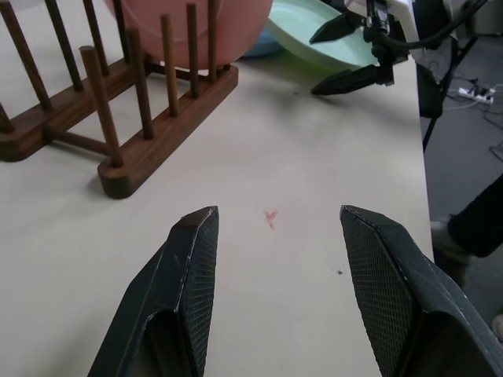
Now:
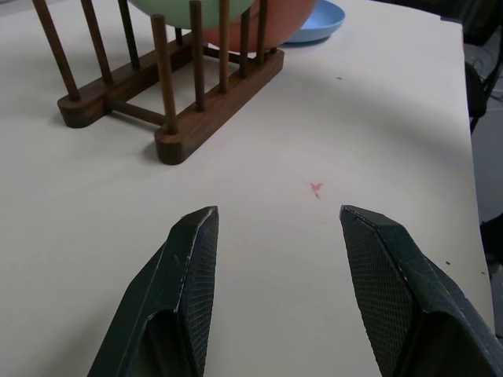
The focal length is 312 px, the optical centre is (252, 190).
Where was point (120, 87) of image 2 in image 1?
[61, 114]
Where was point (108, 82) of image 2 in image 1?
[47, 109]
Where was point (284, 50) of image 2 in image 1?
[238, 66]
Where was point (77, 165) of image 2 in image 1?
[11, 206]
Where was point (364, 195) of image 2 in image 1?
[319, 220]
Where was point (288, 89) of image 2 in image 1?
[242, 108]
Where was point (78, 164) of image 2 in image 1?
[13, 205]
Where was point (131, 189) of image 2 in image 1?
[73, 231]
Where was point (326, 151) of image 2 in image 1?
[281, 174]
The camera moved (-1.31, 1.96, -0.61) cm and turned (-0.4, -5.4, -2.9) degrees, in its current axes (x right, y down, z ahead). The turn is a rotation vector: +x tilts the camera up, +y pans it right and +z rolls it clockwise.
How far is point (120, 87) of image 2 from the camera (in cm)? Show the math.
In image 1: (61, 114)
Lens distortion: small
With the camera's turn undone = (61, 114) rotated by (0.4, 5.4, 2.9) degrees = (103, 107)
Shift in y = 107 - 87 = 20 px
Pixels from centre = 107 - 190 = -83 px
Depth = (focal length * move down - pixels from centre * move ahead) / shift = (312 * 1.96 - (-83) * (-0.61)) / 20 = (611.52 - 50.63) / 20 = 560.89 / 20 = 28.0 cm
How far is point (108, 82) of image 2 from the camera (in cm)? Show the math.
In image 1: (47, 109)
Lens distortion: small
With the camera's turn undone = (47, 109) rotated by (0.4, 5.4, 2.9) degrees = (90, 102)
Shift in y = 102 - 82 = 20 px
Pixels from centre = 102 - 190 = -88 px
Depth = (focal length * move down - pixels from centre * move ahead) / shift = (312 * 1.96 - (-88) * (-0.61)) / 20 = (611.52 - 53.68) / 20 = 557.84 / 20 = 27.9 cm
